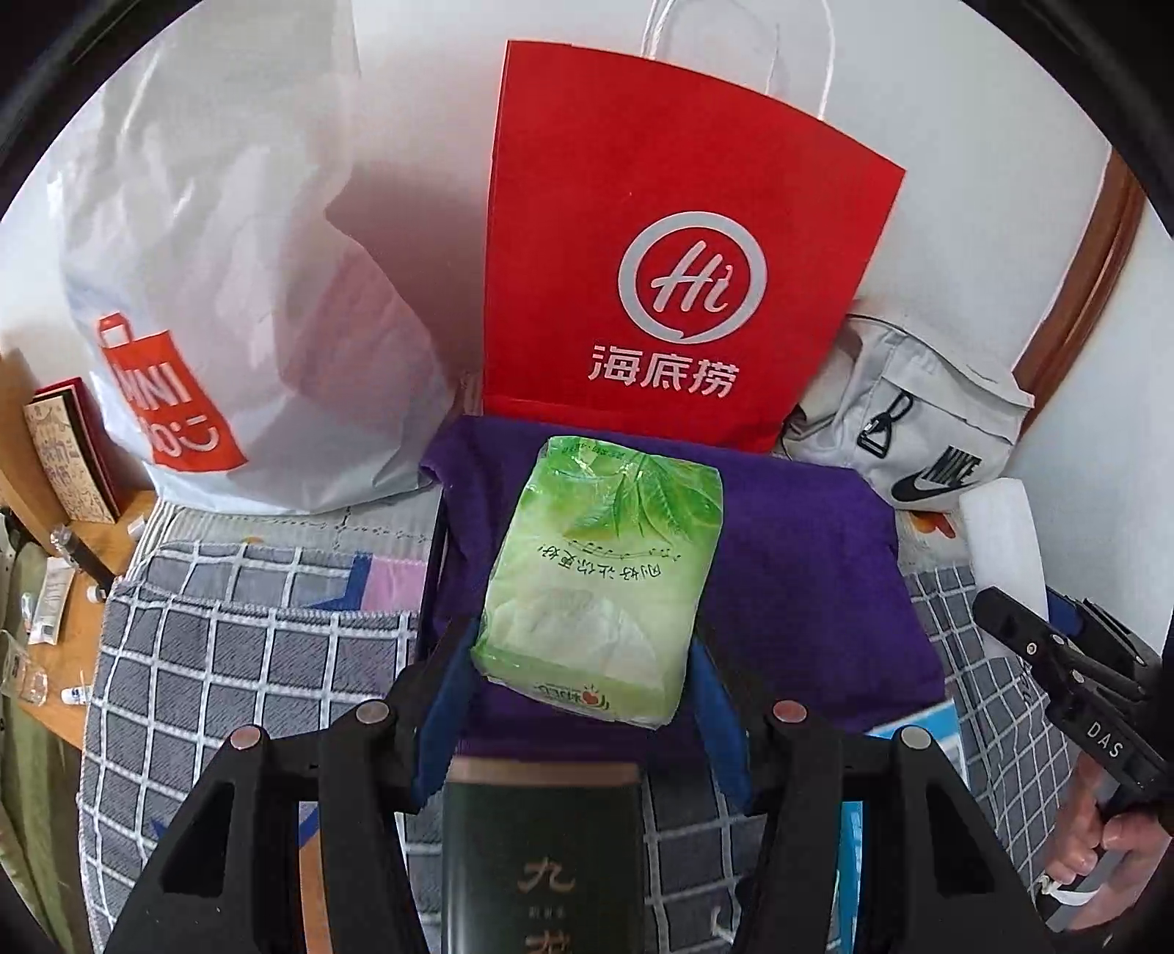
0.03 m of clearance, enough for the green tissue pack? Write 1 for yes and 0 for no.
0
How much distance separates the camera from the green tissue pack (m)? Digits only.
0.113
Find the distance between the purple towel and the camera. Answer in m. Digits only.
0.296
